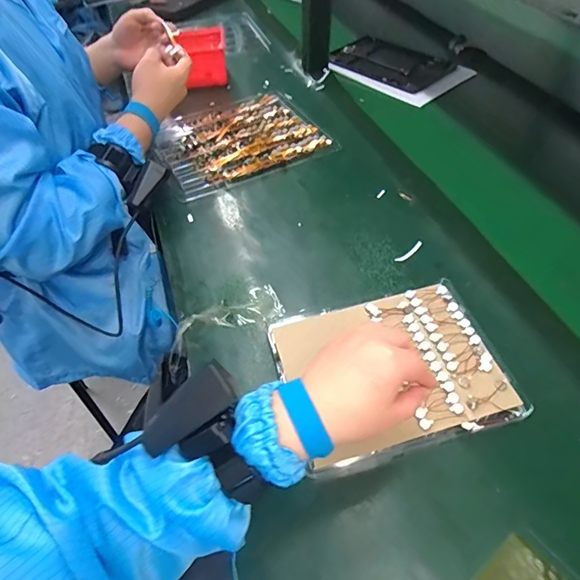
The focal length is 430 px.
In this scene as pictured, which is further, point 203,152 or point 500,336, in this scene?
point 203,152

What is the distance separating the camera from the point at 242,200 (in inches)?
25.01

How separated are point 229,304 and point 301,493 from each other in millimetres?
224

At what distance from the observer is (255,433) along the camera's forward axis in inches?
11.59

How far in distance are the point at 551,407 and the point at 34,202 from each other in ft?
1.923

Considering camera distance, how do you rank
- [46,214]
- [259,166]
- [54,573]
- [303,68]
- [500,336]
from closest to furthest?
[54,573], [500,336], [46,214], [259,166], [303,68]

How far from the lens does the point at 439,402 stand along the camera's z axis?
0.401m

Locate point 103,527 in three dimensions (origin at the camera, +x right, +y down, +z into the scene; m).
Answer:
(-0.120, 0.153, 0.279)

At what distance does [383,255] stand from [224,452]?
0.333m

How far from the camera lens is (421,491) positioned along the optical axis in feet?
1.242

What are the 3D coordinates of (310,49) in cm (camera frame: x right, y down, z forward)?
(3.7, -44.0, 79.6)

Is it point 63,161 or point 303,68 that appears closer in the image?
point 63,161

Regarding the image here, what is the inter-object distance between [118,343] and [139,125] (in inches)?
13.27

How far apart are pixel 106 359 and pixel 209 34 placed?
2.094 ft

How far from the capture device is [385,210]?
59.6cm

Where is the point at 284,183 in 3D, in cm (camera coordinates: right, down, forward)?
(-0.9, -16.1, 65.2)

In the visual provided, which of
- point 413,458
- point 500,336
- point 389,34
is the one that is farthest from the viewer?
point 389,34

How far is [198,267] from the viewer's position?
552 millimetres

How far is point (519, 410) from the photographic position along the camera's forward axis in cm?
39.9

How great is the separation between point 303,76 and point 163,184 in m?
0.407

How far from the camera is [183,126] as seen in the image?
0.760m

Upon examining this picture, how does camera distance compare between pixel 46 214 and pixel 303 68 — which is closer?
pixel 46 214

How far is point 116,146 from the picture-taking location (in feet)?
1.865
